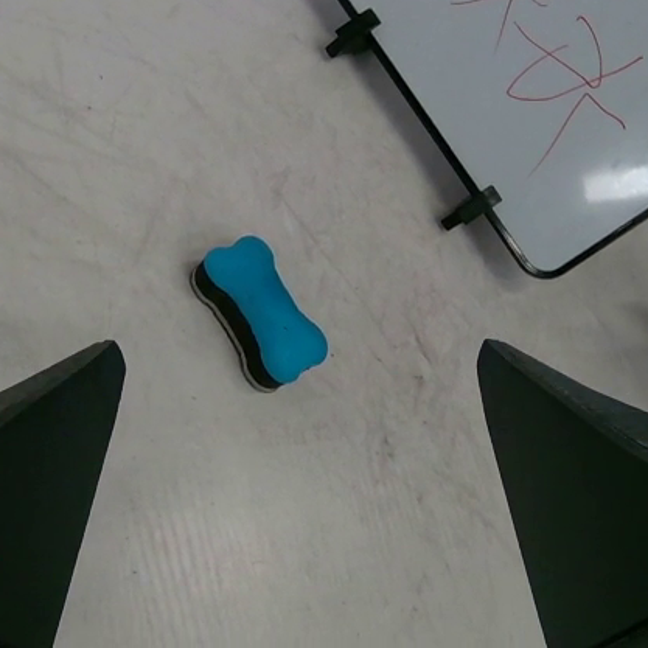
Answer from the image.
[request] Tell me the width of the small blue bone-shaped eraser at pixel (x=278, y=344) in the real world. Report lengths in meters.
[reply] About 0.034 meters
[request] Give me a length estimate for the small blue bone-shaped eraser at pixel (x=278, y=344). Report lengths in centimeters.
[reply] About 7.0 centimeters
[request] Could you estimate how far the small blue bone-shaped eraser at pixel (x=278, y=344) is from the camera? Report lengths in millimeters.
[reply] About 281 millimeters
